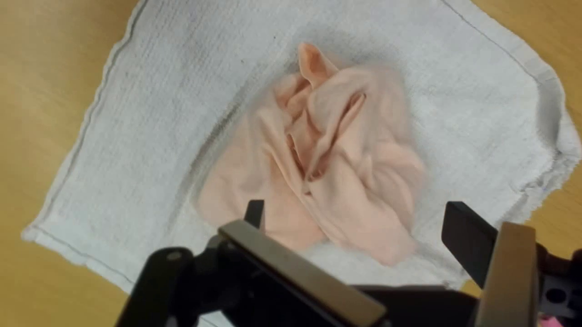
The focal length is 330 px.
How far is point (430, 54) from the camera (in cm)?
29.5
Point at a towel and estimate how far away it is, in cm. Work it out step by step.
Location: (320, 157)
Opposite edges: (236, 127), (420, 181)
Apparent size = sqrt((420 - 236)^2 + (181 - 127)^2) = 192 px
Physical size ≈ 18.3 cm
Depth = focal length * physical size / apparent size = 330 * 18.3 / 192 = 31.5 cm
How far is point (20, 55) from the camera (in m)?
0.307
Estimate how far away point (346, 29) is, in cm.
29.1
